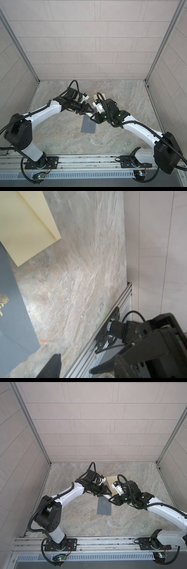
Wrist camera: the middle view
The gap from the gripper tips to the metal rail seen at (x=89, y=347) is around 330 mm.
